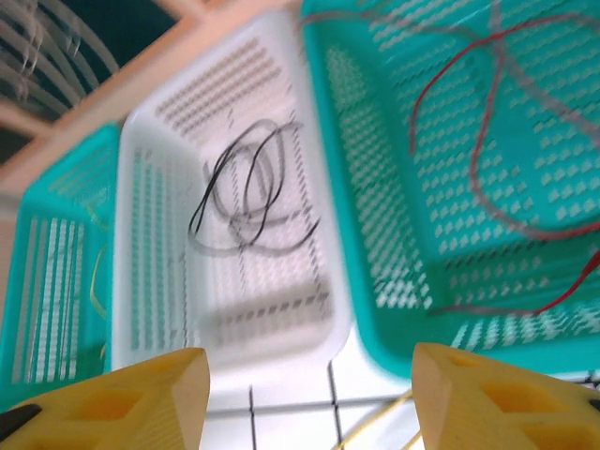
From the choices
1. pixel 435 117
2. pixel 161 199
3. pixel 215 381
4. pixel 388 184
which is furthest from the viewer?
pixel 161 199

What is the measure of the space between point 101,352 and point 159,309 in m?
0.21

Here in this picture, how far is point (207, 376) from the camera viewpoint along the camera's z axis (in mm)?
94

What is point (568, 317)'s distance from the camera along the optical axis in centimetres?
23.3

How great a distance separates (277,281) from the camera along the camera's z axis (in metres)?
0.41

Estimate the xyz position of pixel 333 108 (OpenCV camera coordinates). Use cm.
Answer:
(2.7, -9.7, 29.8)

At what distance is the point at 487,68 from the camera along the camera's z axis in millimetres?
337

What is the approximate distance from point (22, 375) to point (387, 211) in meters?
0.54

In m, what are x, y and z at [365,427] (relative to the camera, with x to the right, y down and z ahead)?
(0.057, 0.173, 0.321)

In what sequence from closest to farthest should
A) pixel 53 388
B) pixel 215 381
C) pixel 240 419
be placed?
pixel 215 381 → pixel 240 419 → pixel 53 388

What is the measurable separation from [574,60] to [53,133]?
2.298ft

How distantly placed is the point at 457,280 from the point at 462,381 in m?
0.26

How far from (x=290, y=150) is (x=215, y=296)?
0.20m

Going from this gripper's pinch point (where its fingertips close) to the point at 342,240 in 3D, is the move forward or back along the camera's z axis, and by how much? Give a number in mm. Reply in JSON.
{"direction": "forward", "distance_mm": 166}

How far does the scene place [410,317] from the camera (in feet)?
0.88

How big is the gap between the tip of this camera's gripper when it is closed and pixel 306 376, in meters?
0.29

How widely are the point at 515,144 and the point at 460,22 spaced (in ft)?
0.47

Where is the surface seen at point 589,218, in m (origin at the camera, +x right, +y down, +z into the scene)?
(0.211, -0.007, 0.268)

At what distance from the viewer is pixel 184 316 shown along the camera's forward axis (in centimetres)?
42.8

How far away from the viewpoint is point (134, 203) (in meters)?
0.44

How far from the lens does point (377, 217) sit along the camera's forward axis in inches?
11.40

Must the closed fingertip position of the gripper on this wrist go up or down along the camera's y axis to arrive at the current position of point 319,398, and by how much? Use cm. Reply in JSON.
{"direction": "down", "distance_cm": 12.7}

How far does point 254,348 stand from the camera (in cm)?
40.3

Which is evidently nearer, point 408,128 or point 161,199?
point 408,128

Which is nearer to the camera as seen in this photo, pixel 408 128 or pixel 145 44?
pixel 408 128

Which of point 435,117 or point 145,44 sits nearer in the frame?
point 435,117

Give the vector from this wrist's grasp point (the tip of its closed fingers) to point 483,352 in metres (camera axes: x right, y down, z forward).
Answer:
(0.096, 0.032, 0.104)
